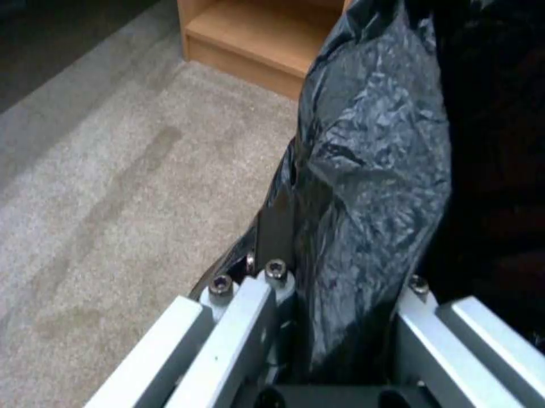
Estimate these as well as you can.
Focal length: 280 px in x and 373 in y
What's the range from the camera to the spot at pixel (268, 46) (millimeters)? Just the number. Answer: 657
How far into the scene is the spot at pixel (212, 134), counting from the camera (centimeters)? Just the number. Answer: 58.8
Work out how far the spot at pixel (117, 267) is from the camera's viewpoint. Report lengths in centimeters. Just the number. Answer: 42.0
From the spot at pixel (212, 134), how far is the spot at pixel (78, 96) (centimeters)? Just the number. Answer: 31.5
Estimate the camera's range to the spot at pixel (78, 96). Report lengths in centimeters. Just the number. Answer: 61.7
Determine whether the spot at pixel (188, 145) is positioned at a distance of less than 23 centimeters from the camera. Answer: no
